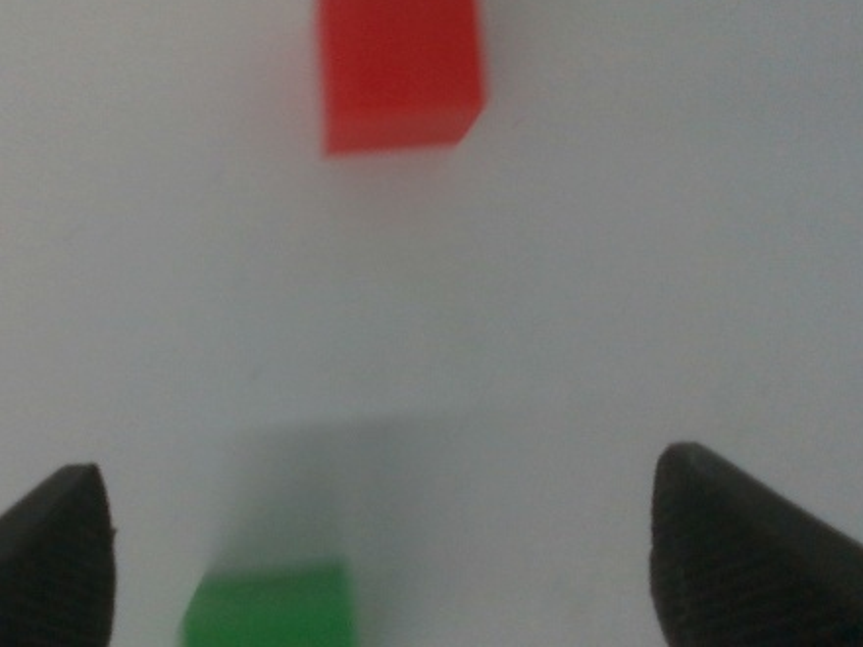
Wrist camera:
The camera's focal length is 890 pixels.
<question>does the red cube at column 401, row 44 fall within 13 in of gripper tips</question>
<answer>Yes.</answer>
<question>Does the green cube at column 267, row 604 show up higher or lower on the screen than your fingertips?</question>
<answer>Lower.</answer>
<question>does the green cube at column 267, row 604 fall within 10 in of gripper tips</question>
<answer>Yes.</answer>
